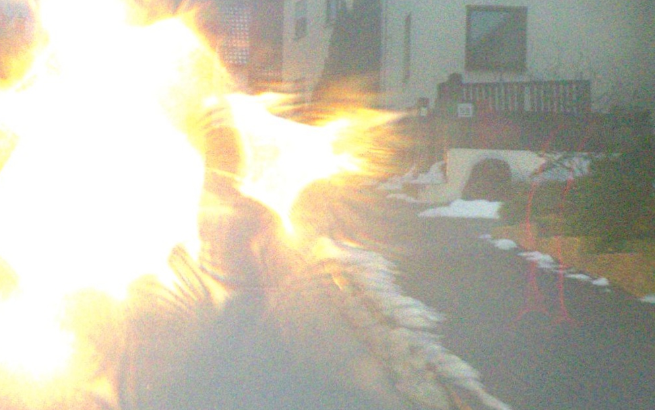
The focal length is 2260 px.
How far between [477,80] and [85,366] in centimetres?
2351

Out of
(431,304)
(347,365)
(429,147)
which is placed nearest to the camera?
(347,365)

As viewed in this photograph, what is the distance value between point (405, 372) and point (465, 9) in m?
32.0

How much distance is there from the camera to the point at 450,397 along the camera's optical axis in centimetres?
1242

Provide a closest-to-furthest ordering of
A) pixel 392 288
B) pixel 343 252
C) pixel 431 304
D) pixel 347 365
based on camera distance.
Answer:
pixel 347 365
pixel 431 304
pixel 392 288
pixel 343 252

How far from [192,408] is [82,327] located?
14.4 feet

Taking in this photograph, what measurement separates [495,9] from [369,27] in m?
23.9

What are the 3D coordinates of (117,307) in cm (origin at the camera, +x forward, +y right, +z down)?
(1843, -171, 84)

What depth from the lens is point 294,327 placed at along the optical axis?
16.9 meters

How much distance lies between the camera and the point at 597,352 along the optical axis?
1428 centimetres

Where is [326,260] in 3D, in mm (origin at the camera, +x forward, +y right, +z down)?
(23949, -5, 581)

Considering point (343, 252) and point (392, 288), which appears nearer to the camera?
point (392, 288)

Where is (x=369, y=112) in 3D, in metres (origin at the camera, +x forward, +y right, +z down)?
(55.27, 1.02, -2.24)

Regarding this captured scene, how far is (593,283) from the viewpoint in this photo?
800 inches

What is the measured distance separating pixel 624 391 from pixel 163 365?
3117 mm

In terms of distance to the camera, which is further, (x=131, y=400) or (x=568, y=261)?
(x=568, y=261)

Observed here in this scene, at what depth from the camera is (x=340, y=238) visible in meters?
26.7

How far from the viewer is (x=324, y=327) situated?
55.5 ft

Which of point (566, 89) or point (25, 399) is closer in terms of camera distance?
point (25, 399)

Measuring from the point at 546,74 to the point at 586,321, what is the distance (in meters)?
29.2

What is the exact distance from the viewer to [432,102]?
42.8m

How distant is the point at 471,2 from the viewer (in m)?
45.4

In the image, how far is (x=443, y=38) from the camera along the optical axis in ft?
149
